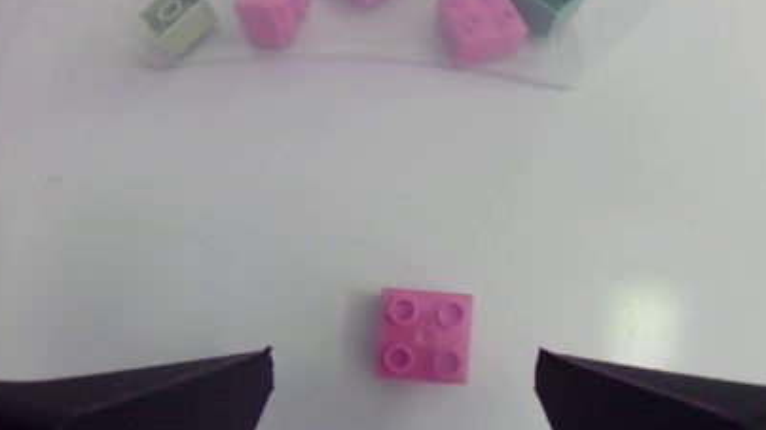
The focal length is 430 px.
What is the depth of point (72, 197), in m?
0.171
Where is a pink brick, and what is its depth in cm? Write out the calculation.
Location: (423, 317)
Opposite edges: (378, 332), (468, 340)
Span in pixels = sqrt((468 - 378)**2 + (340 - 332)**2) = 90 px
True span ~ 3.1 cm
Depth = focal length * true span / span in pixels = 430 * 3.1 / 90 = 14.8 cm
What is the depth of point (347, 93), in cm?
18.3
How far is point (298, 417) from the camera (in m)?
0.154
